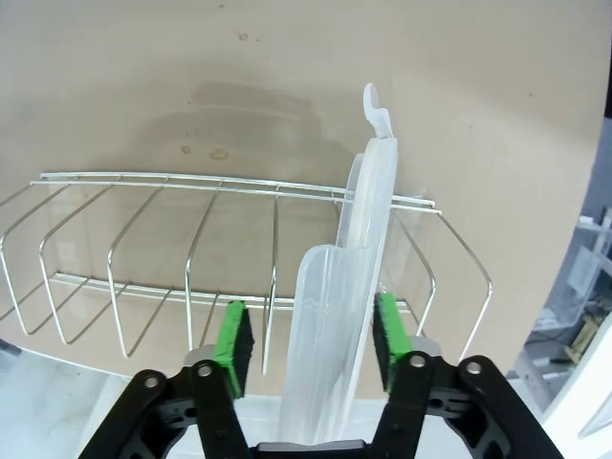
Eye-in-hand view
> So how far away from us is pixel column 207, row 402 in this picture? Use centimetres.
roughly 8.4 centimetres
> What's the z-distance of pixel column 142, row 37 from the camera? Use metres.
roughly 0.181 metres
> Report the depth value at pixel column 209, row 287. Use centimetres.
roughly 25.8 centimetres
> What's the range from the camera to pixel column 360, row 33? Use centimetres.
roughly 19.0 centimetres
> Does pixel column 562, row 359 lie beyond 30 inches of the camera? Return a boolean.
true
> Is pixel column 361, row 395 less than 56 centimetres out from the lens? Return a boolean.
true
